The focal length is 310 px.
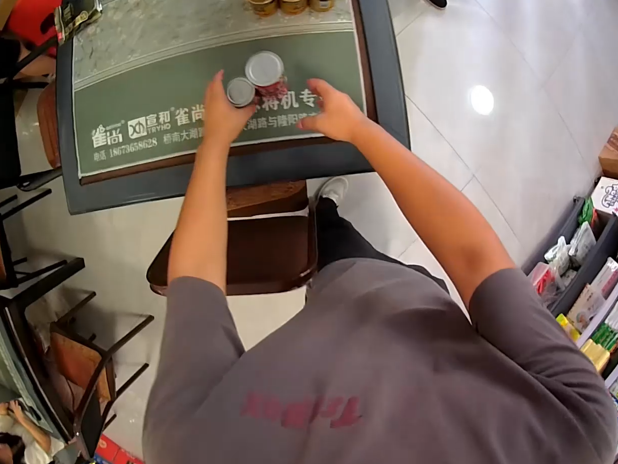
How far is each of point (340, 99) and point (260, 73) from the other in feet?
0.47

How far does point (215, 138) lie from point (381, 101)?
38.0 centimetres

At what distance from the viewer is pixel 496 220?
1.49 meters

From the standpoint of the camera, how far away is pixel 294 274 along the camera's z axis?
0.62 m

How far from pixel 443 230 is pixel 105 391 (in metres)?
1.63

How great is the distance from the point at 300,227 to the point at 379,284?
294 mm

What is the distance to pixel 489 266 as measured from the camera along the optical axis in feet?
0.99

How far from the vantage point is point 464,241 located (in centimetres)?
32.3

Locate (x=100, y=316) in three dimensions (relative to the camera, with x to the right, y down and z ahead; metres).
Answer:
(-1.382, 0.588, 1.670)

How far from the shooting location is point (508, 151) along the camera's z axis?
1.39 metres

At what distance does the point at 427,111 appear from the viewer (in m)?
1.35

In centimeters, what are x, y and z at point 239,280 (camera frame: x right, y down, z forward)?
(-13.8, 9.7, 60.2)

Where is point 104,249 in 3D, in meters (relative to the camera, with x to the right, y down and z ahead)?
(-1.331, 0.133, 1.692)

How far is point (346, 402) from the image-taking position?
0.24 metres

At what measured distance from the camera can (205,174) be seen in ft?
1.51

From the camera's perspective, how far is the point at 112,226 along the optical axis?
1694 mm

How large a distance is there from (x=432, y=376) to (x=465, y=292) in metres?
0.12
